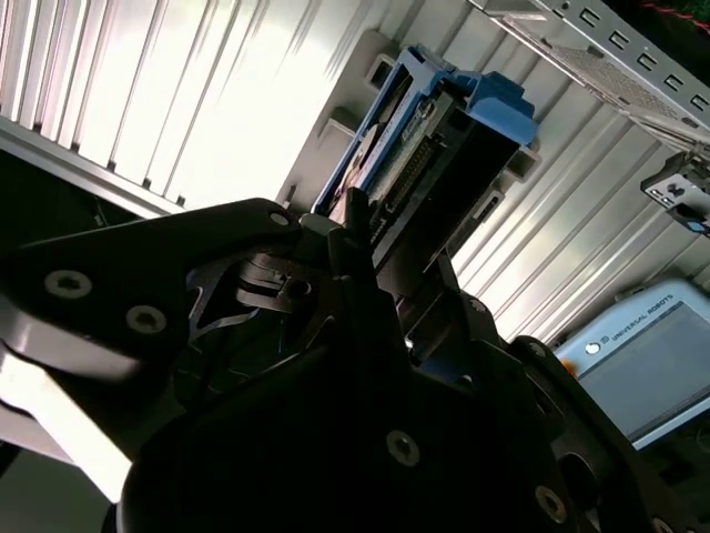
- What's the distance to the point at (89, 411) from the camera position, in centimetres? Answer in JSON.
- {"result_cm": 6.4}
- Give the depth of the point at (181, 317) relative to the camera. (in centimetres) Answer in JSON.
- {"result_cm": 7.3}
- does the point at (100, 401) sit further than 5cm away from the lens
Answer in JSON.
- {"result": true}
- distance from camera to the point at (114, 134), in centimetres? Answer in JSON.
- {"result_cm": 45.4}
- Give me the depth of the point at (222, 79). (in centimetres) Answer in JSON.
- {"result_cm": 42.4}
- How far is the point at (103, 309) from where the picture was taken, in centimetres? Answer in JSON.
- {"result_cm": 6.7}
